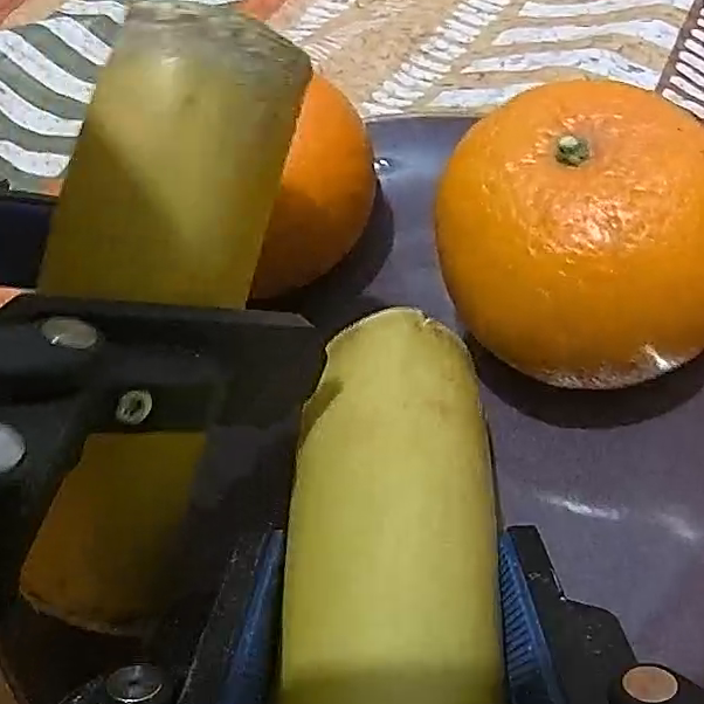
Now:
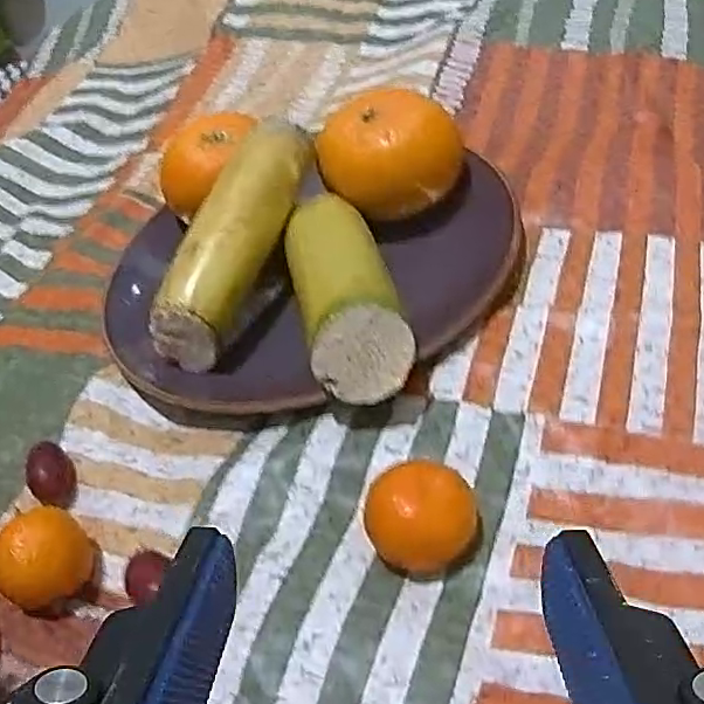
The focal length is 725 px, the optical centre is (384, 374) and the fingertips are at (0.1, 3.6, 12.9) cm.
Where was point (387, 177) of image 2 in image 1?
[589, 312]
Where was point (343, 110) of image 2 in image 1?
[511, 96]
